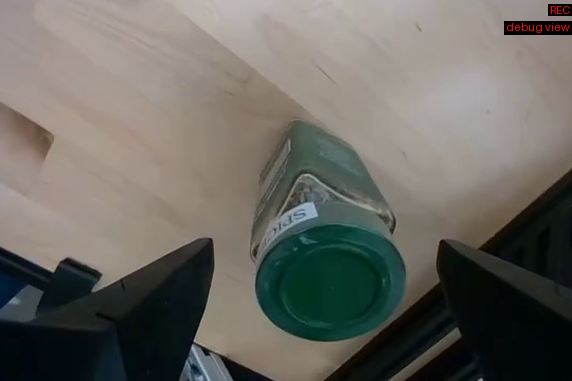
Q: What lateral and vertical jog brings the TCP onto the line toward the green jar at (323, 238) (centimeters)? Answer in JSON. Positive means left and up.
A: {"left_cm": 0.2, "up_cm": 1.1}
